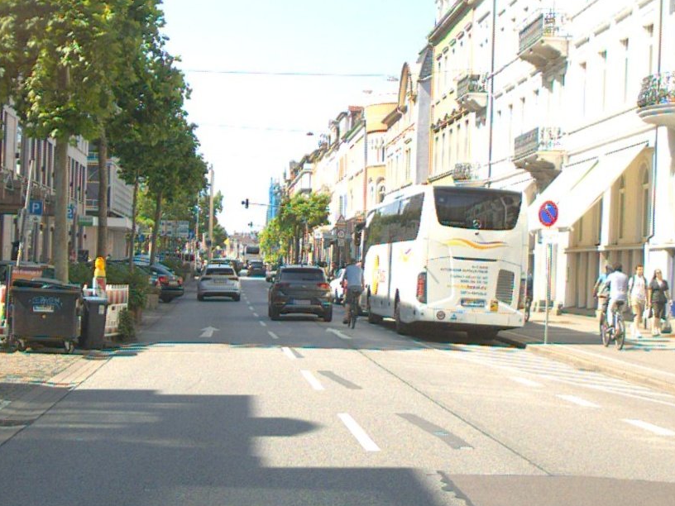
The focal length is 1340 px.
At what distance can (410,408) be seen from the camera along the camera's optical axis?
1470 centimetres

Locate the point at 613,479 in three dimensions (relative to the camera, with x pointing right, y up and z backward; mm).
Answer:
(2010, -1584, -9889)

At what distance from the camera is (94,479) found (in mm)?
9465

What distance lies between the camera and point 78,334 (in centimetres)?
2329

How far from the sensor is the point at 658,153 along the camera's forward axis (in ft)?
126

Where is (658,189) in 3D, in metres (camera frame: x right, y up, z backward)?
(9.04, 1.71, -38.50)

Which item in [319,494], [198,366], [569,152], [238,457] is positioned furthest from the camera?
[569,152]

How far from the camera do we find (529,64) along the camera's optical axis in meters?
55.3

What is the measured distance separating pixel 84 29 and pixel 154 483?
56.6ft

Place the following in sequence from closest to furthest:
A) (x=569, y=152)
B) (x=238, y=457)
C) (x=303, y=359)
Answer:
(x=238, y=457), (x=303, y=359), (x=569, y=152)

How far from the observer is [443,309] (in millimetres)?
30601

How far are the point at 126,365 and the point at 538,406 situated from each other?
7.64 m

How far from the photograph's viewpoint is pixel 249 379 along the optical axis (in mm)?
18228

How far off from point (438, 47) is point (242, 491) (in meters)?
73.0

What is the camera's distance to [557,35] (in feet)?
160

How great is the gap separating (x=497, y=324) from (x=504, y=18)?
31.6 meters

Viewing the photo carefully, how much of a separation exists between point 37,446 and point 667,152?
2940 centimetres

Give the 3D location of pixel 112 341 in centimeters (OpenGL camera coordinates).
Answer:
(-429, -160, -2527)

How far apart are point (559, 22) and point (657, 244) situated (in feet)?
48.0

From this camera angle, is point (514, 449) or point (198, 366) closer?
point (514, 449)

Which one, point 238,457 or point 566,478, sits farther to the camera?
point 238,457

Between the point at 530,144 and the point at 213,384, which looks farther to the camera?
the point at 530,144

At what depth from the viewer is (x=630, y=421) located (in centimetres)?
1463
